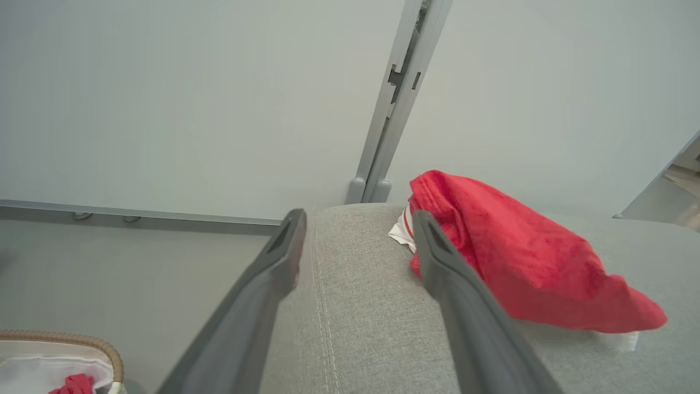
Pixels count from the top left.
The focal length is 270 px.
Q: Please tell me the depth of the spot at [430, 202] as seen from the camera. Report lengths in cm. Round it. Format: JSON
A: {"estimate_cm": 29}
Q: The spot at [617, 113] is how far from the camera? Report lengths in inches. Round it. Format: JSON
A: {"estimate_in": 25}
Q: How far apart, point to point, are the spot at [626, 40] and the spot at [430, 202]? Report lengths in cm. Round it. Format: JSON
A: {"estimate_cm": 66}
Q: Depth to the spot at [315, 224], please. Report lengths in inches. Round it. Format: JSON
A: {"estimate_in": 14}
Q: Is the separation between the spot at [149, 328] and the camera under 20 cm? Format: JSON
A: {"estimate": false}
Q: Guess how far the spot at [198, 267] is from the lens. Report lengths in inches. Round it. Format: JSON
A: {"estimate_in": 24}
